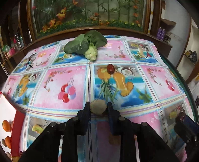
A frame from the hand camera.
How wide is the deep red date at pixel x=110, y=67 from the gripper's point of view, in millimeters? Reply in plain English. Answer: To fit around the deep red date at pixel x=110, y=67, the fingers should spread 19mm.
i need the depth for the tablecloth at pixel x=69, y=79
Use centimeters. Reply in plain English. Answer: From the lens, the tablecloth at pixel x=69, y=79 is about 16.6cm away.
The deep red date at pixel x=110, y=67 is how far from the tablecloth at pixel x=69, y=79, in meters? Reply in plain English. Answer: The tablecloth at pixel x=69, y=79 and the deep red date at pixel x=110, y=67 sit about 0.098m from each other.
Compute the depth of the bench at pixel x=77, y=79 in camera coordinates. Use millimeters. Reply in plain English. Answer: The estimated depth of the bench at pixel x=77, y=79 from the camera is 165mm.
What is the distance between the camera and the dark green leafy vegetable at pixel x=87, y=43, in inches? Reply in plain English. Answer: Along the camera's viewing axis, the dark green leafy vegetable at pixel x=87, y=43 is 7.4in out.
